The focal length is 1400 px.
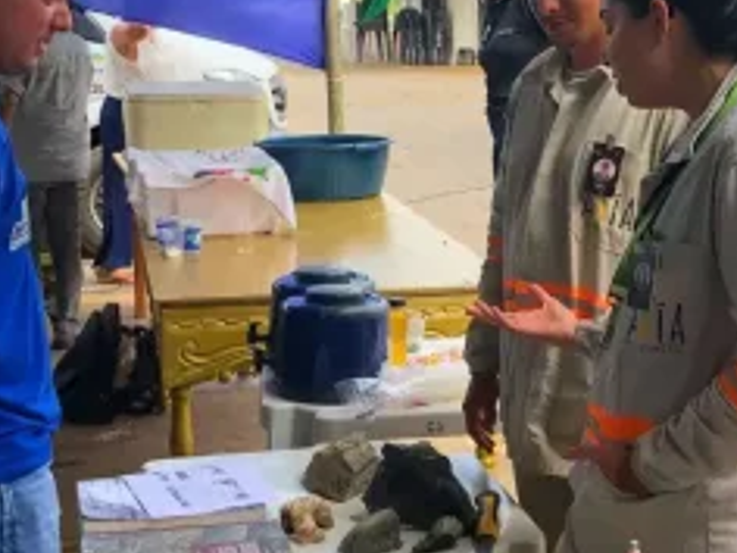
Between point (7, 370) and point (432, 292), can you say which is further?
point (432, 292)

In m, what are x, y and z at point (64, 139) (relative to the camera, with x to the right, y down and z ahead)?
(-1.27, -0.58, 6.04)

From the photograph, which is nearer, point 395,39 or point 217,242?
point 217,242

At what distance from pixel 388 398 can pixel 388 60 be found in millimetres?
23635

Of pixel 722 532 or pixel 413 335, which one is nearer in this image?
pixel 722 532

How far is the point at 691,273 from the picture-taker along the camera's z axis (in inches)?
62.4

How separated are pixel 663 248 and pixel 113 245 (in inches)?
247

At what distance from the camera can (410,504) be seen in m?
2.08

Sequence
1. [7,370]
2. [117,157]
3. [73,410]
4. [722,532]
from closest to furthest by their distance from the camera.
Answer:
[722,532], [7,370], [73,410], [117,157]

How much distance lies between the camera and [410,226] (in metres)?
4.35

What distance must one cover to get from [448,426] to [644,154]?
0.87m

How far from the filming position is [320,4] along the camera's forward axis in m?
5.27

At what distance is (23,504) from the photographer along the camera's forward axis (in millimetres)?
2042

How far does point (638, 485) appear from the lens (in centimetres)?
165

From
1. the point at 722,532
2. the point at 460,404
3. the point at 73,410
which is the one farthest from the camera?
the point at 73,410

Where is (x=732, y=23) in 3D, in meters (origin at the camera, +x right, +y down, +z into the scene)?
(0.44, -0.31, 1.65)

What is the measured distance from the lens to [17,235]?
1999 millimetres

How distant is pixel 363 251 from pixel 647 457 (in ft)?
7.80

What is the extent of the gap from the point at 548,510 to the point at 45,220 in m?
4.30

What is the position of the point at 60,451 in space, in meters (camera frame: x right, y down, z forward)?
(-1.07, 0.61, 5.06)

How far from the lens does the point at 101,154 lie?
25.9 ft

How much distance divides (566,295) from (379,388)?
0.79 metres

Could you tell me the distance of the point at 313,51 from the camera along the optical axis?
17.5ft
